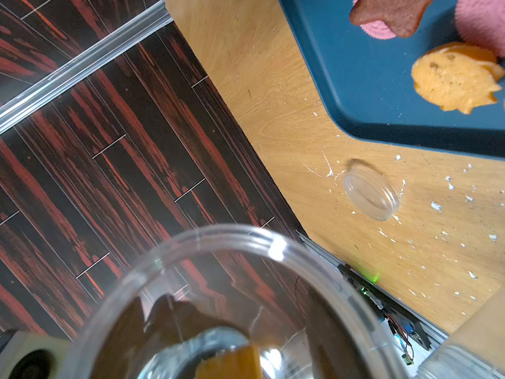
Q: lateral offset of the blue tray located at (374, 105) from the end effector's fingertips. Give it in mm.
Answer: 130 millimeters right or so.
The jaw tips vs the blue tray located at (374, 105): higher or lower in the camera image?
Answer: In the camera image, the jaw tips appear lower than the blue tray located at (374, 105).
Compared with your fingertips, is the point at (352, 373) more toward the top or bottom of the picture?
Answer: The point at (352, 373) is nearer the bottom of the picture than the fingertips.
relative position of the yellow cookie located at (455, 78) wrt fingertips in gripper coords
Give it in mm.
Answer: You'd move 125 millimeters right, 70 millimeters up and 77 millimeters forward.
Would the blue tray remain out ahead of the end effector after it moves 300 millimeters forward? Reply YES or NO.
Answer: NO
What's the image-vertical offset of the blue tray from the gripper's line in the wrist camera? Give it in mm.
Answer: Approximately 40 millimeters up.
